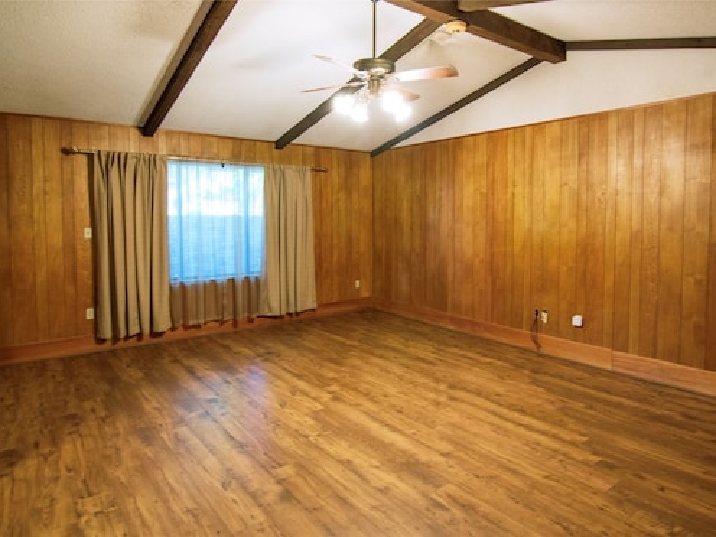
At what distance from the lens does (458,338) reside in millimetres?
5260

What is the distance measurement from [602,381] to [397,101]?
110 inches

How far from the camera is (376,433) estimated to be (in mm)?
2982

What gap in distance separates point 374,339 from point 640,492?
327cm

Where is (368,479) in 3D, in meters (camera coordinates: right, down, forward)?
(0.06, 1.11, 2.46)

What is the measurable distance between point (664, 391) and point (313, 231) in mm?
4370

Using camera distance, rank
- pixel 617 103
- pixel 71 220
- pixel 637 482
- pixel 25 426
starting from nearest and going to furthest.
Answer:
1. pixel 637 482
2. pixel 25 426
3. pixel 617 103
4. pixel 71 220

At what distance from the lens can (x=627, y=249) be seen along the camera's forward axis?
3.92 m

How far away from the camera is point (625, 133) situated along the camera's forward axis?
386 centimetres

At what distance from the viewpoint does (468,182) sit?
534cm

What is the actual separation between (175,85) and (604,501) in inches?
166

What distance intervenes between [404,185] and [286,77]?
7.82 ft

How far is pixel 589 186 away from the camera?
416 centimetres

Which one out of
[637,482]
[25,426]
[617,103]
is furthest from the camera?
[617,103]

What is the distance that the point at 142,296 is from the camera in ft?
16.6

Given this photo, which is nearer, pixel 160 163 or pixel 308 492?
pixel 308 492

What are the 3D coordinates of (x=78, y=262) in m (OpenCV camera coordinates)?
(-2.73, -0.06, 4.87)

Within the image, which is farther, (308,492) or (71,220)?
(71,220)

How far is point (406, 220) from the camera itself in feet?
20.7

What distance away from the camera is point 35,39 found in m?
3.43

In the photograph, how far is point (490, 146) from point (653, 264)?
210 cm

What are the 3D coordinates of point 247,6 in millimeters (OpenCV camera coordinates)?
(-741, -1776, 3259)

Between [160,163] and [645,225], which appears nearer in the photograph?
[645,225]
